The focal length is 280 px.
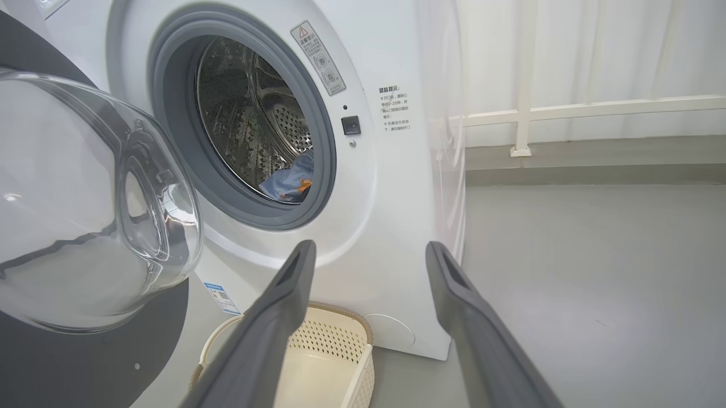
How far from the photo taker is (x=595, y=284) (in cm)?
61.7

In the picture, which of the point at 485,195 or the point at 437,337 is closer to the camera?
the point at 437,337

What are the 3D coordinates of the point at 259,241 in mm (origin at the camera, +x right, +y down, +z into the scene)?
(-196, 30, 542)

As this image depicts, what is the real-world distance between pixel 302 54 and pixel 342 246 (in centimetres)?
27.0

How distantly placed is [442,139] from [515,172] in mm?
808

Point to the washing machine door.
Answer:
(84, 226)

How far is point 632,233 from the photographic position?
71.8 cm

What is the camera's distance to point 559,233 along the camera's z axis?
2.580 ft

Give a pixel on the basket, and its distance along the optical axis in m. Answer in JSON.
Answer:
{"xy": [334, 362], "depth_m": 0.590}

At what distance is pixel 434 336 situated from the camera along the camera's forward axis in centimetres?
48.5

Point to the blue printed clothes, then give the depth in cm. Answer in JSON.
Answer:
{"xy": [288, 181], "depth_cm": 56.4}

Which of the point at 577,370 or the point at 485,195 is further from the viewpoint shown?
the point at 485,195

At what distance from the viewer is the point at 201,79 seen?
0.49 meters

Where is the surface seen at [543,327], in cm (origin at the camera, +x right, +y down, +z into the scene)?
(37.7, 20.7, 55.9)

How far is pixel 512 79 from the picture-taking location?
101.3 centimetres

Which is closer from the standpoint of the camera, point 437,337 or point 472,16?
point 437,337

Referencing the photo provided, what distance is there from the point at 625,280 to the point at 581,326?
0.619 ft

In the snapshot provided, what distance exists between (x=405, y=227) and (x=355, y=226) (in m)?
0.08

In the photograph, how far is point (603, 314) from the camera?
1.809 feet

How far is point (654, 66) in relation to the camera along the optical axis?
0.85 m
